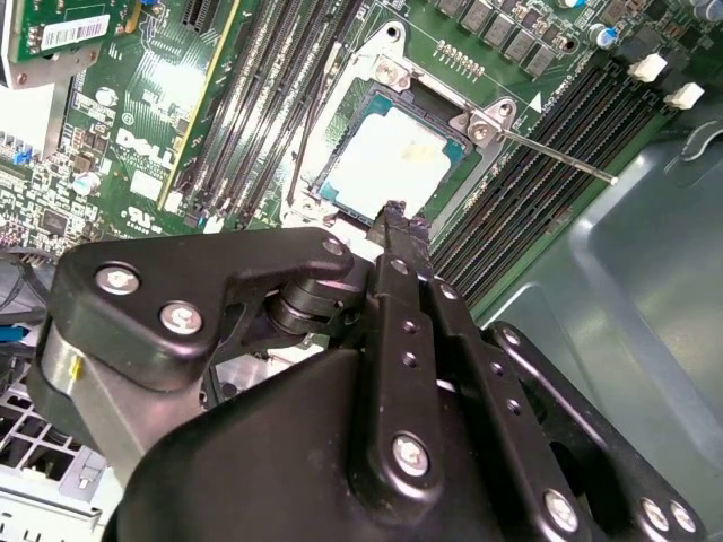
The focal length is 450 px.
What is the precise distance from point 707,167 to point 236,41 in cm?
18.2

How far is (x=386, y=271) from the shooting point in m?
0.114

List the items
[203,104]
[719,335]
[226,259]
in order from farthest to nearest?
[203,104], [719,335], [226,259]

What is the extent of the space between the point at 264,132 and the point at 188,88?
0.118ft

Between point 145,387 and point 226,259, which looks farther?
point 226,259

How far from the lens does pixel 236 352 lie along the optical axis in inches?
3.92

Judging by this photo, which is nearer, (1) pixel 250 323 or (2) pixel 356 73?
(1) pixel 250 323

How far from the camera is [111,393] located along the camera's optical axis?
0.215 ft

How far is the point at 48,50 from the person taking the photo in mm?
127

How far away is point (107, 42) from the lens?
0.179m

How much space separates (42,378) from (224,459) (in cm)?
4.2

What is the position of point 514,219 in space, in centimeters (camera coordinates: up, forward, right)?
(2.4, 21.4, 7.4)

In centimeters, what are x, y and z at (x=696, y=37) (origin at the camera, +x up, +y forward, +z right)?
(8.9, 17.1, 13.0)

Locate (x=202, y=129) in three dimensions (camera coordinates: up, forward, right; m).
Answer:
(0.057, 0.182, -0.064)

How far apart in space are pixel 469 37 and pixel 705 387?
0.477ft

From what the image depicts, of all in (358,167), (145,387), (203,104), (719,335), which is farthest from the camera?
(358,167)

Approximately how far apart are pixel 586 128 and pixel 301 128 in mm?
122

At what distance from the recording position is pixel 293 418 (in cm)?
6.7

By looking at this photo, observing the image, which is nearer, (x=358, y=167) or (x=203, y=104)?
(x=203, y=104)

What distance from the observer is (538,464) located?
7.2 centimetres

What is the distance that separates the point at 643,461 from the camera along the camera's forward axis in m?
0.092

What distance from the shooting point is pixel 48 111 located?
18.8 cm

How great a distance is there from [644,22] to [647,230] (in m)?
0.080
